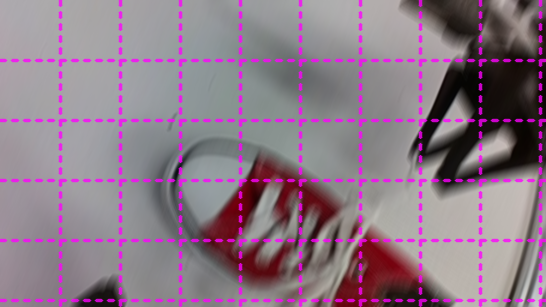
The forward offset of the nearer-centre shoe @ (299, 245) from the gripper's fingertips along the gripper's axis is 0.099 m.
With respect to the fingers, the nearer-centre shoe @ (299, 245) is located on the right.
